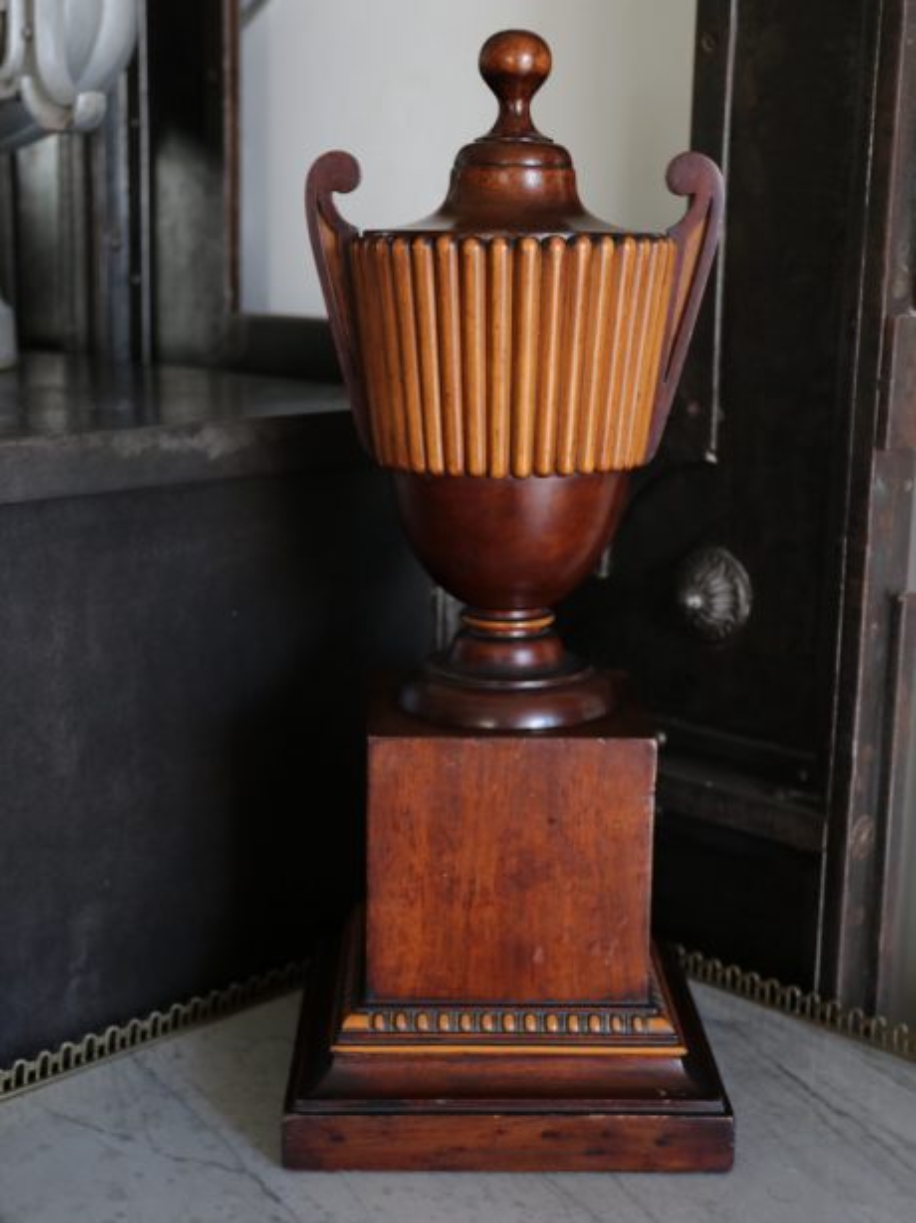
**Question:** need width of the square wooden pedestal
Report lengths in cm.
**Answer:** 19.0 centimeters

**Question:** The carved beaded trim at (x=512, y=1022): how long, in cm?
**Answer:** 14.5 centimeters

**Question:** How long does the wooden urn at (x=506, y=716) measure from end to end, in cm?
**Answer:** 49.7 centimeters

